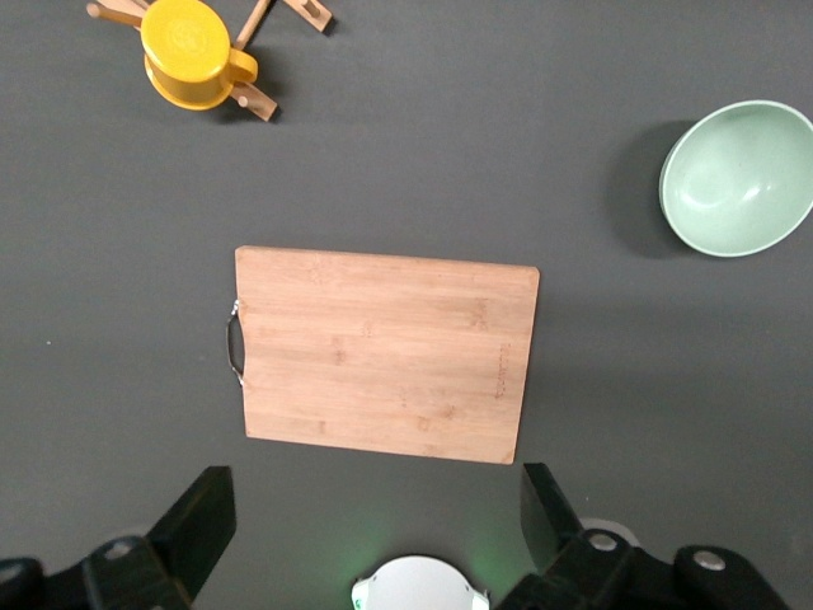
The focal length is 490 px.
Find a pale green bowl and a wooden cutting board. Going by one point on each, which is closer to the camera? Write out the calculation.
Pale green bowl: at (738, 172), depth ~ 47.1 cm
Wooden cutting board: at (394, 355), depth ~ 55.8 cm
Comparison: 47.1 < 55.8
Answer: pale green bowl
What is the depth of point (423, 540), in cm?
64.4
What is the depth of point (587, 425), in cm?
57.5
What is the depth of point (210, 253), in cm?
55.6
